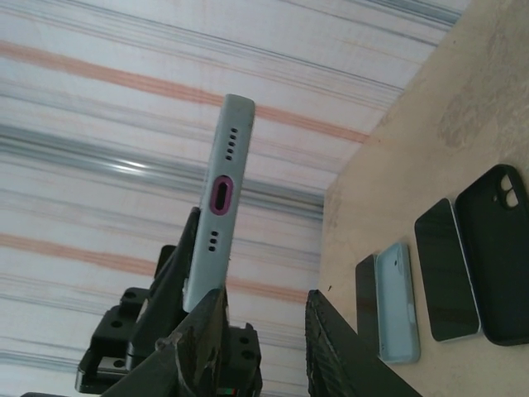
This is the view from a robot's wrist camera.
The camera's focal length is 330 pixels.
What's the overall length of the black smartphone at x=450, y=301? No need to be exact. 15 cm
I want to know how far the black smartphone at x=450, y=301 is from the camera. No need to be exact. 33 cm
